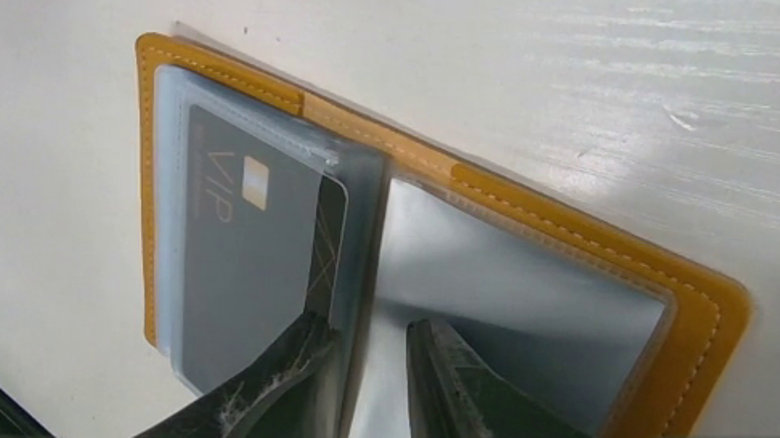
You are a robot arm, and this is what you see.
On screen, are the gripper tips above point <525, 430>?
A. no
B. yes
B.
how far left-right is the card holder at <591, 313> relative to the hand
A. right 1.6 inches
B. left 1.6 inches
A.
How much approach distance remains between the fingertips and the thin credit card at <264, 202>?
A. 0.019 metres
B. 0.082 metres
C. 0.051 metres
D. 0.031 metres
D.
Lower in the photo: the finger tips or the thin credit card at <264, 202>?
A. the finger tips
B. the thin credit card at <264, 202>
A.
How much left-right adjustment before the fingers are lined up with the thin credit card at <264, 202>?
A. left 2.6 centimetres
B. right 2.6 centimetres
A.
